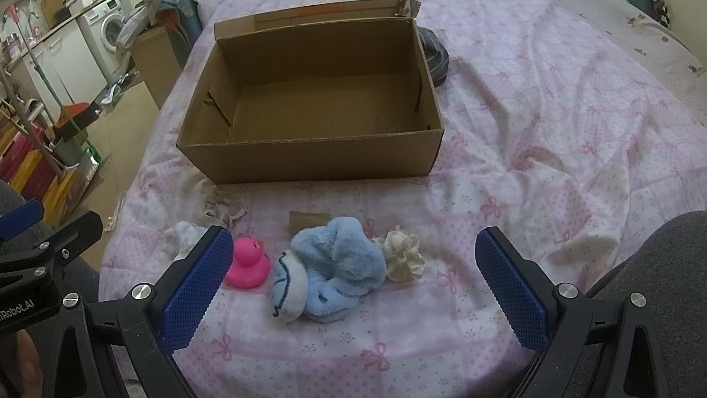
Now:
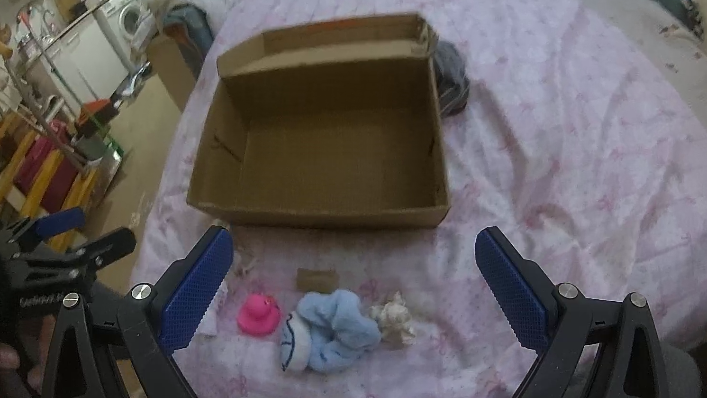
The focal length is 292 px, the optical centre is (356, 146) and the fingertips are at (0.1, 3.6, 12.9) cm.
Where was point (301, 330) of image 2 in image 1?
[296, 266]
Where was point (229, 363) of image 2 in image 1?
[210, 321]
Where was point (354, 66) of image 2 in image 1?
[345, 27]
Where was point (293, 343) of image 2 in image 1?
[288, 279]
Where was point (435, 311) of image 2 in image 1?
[440, 245]
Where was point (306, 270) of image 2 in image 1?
[299, 212]
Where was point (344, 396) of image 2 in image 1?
[349, 347]
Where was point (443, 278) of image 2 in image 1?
[444, 212]
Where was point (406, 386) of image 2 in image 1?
[419, 330]
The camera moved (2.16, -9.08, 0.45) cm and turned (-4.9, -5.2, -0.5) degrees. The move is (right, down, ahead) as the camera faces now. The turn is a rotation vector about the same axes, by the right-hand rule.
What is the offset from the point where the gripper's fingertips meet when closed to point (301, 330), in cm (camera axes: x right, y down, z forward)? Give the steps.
Match in image 1: (296, 266)
Lens distortion: too large to triangulate
Depth by eye ~ 22.5 cm
Right of the camera ~ -5.0 cm
Down from the camera ~ 16.8 cm
Offset = (right, down, depth) - fingertips = (-5.0, 16.8, 22.5) - (0.1, 3.6, 12.9) = (-5.1, 13.2, 9.6) cm
Between the fingers? no
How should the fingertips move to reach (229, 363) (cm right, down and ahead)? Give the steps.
Match in image 1: (210, 321)
Lens distortion: too large to triangulate
Depth by eye ~ 22.3 cm
Right of the camera ~ -13.4 cm
Down from the camera ~ 22.8 cm
Offset = (right, down, depth) - fingertips = (-13.4, 22.8, 22.3) - (0.1, 3.6, 12.9) = (-13.5, 19.2, 9.4) cm
Between the fingers? no
